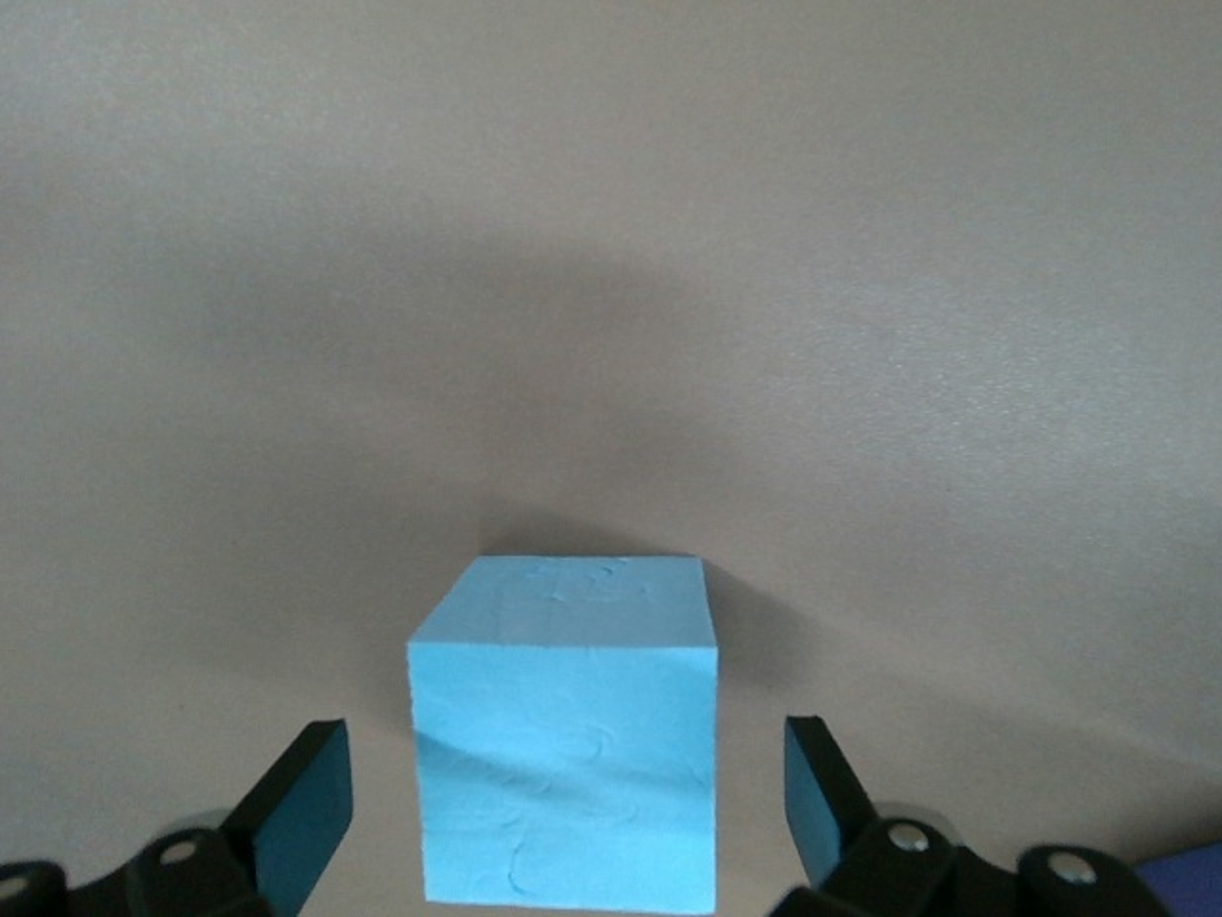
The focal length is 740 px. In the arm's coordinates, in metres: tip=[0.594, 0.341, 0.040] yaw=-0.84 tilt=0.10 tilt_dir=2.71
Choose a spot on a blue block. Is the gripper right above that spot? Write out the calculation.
Blue block: pixel (562, 673)
Where the gripper would land: (567, 730)
Error right in the image: about 0.002 m
Error up in the image: about 0.022 m
Image right, in the arm's axes = (cos(yaw), sin(yaw)) = (cos(-0.84), sin(-0.84)) = (0.667, -0.745)
Image up, in the arm's axes = (-sin(yaw), cos(yaw)) = (0.745, 0.667)
Move = error right * image right + error up * image up = 0.002 * (0.667, -0.745) + 0.022 * (0.745, 0.667) = (0.018, 0.013) m
New position = tip + move = (0.594, 0.341) + (0.018, 0.013) = (0.612, 0.354) m
Length of the move = sqrt(0.018^2 + 0.013^2) = 0.022 m
Lined up (within 0.02 m)? 0.022 >= 0.02, so no
